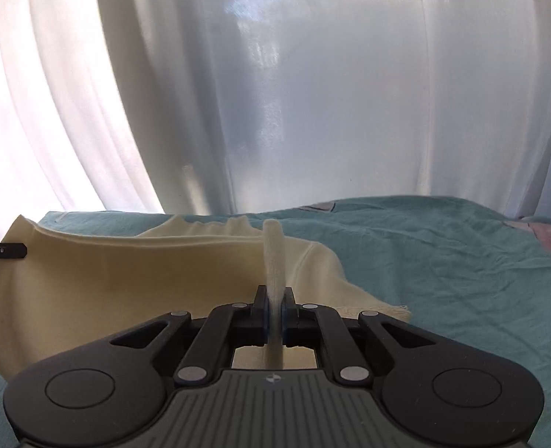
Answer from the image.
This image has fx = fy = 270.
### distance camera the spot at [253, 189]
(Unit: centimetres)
51.8 cm

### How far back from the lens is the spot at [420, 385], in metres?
0.049 m

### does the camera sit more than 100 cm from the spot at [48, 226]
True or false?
false

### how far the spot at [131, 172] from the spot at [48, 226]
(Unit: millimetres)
354 mm

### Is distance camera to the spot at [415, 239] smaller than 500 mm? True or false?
true

